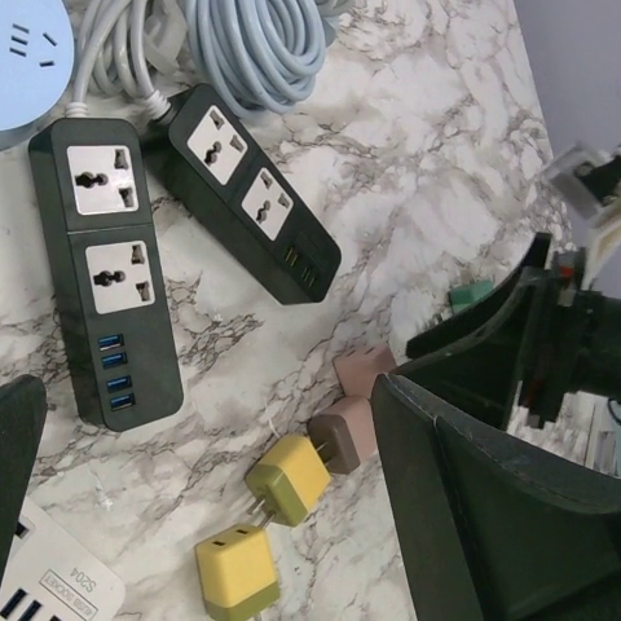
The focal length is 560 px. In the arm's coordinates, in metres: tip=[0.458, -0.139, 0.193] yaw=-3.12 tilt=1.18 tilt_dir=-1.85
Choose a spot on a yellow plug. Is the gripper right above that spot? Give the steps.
Yellow plug: at (238, 575)
Going straight down, the gripper lands at: (20, 411)
Gap right in the picture ≈ 0.125 m
Gap up in the picture ≈ -0.091 m
Picture right, in the arm's axes = (cos(yaw), sin(yaw)) = (cos(-3.12), sin(-3.12)) = (-1.000, -0.022)
Picture up, in the arm's axes = (-sin(yaw), cos(yaw)) = (0.022, -1.000)
Move = gap right * picture right + gap up * picture up = 0.125 * (-1.000, -0.022) + (-0.091) * (0.022, -1.000) = (-0.127, 0.088) m
Target = tip + move = (0.458, -0.139) + (-0.127, 0.088) = (0.331, -0.051) m
Distance to move = sqrt((-0.127)^2 + 0.088^2) = 0.155 m
Lined up (within 0.02 m)? 0.155 >= 0.02, so no
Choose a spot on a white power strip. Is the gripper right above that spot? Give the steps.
White power strip: at (60, 588)
Going straight down, the gripper lands at: (20, 411)
Gap right in the picture ≈ 0.016 m
Gap up in the picture ≈ -0.080 m
Picture right, in the arm's axes = (cos(yaw), sin(yaw)) = (cos(-3.12), sin(-3.12)) = (-1.000, -0.022)
Picture up, in the arm's axes = (-sin(yaw), cos(yaw)) = (0.022, -1.000)
Move = gap right * picture right + gap up * picture up = 0.016 * (-1.000, -0.022) + (-0.080) * (0.022, -1.000) = (-0.018, 0.080) m
Target = tip + move = (0.458, -0.139) + (-0.018, 0.080) = (0.440, -0.059) m
Distance to move = sqrt((-0.018)^2 + 0.080^2) = 0.082 m
Lined up (within 0.02 m)? 0.082 >= 0.02, so no
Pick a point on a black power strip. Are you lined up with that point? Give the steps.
Black power strip: at (86, 154)
Going straight down, the gripper lands at: (20, 411)
Gap right in the picture ≈ 0.008 m
Gap up in the picture ≈ 0.125 m
Picture right, in the arm's axes = (cos(yaw), sin(yaw)) = (cos(-3.12), sin(-3.12)) = (-1.000, -0.022)
Picture up, in the arm's axes = (-sin(yaw), cos(yaw)) = (0.022, -1.000)
Move = gap right * picture right + gap up * picture up = 0.008 * (-1.000, -0.022) + 0.125 * (0.022, -1.000) = (-0.005, -0.125) m
Target = tip + move = (0.458, -0.139) + (-0.005, -0.125) = (0.453, -0.264) m
Distance to move = sqrt((-0.005)^2 + (-0.125)^2) = 0.125 m
Lined up (within 0.02 m)? 0.125 >= 0.02, so no
